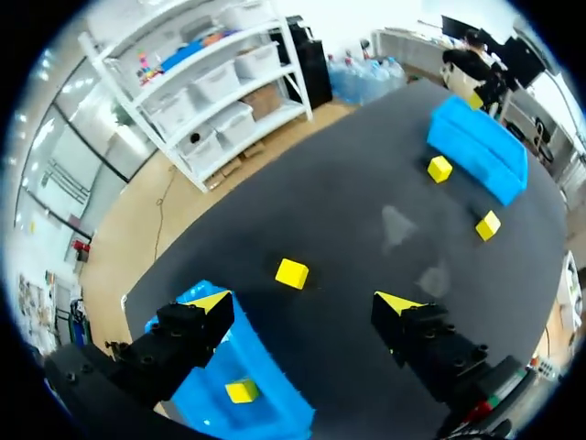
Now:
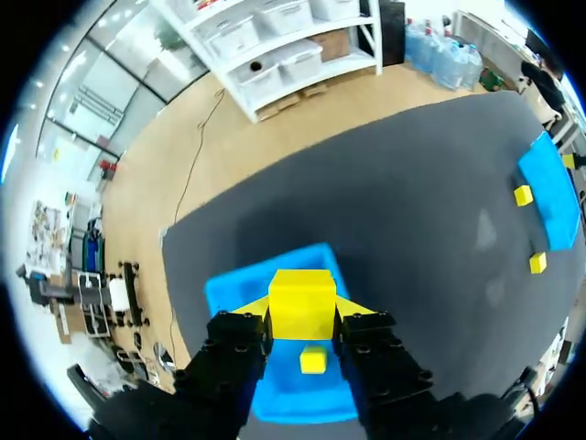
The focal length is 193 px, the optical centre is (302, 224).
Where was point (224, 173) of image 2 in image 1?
hidden
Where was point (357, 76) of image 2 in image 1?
[291, 127]
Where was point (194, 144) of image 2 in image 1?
[156, 220]
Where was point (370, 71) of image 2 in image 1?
[301, 118]
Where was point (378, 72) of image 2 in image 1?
[309, 117]
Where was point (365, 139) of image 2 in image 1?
[258, 183]
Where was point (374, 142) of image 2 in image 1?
[265, 183]
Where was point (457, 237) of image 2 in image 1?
[360, 241]
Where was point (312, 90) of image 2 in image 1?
[252, 150]
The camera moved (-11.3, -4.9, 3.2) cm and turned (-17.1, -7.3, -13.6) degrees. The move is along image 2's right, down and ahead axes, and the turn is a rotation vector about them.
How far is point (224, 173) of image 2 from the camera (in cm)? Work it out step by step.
Match in image 1: hidden, so can't triangulate
Depth ~ 127.6 cm
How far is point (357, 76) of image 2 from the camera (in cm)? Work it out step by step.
Match in image 1: (291, 127)
Lens distortion: too large to triangulate
Depth ~ 118.3 cm
